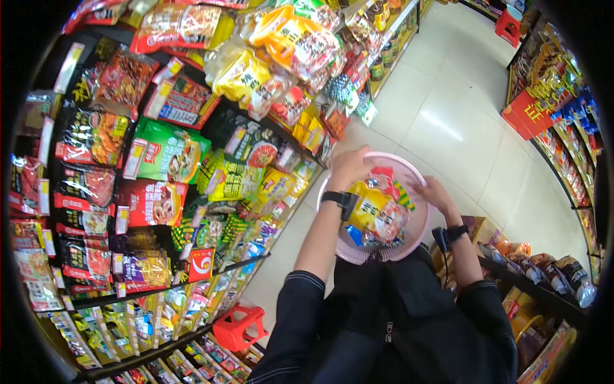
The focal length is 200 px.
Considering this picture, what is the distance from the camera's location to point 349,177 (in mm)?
445

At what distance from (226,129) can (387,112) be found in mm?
1187

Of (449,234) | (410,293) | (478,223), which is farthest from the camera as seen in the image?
(478,223)

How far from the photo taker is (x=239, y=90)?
397 mm

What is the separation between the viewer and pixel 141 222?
19.96 inches

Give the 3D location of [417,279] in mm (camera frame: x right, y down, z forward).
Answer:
(236, 172, 355)

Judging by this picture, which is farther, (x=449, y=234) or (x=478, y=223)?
(x=478, y=223)

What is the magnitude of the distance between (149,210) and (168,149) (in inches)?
8.90

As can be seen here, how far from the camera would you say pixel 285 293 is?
36.0 centimetres

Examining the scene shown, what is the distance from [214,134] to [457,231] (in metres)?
0.90

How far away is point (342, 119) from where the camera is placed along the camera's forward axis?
4.058ft

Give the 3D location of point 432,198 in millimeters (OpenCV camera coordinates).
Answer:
(315, -4, 435)

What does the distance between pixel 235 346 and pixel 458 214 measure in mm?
1798

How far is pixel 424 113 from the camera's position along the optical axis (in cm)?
123.7

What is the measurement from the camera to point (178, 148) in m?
0.49

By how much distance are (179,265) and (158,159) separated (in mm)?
586

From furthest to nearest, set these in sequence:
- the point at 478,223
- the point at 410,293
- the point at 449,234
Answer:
the point at 478,223
the point at 449,234
the point at 410,293

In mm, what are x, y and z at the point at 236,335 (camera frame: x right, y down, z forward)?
(-590, 1105, 1248)

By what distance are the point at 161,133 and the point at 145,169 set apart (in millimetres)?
123

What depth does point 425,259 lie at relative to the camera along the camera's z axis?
496mm

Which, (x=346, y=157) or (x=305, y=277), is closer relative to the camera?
(x=305, y=277)

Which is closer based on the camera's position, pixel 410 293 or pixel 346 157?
pixel 410 293

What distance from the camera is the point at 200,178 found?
71.2 centimetres
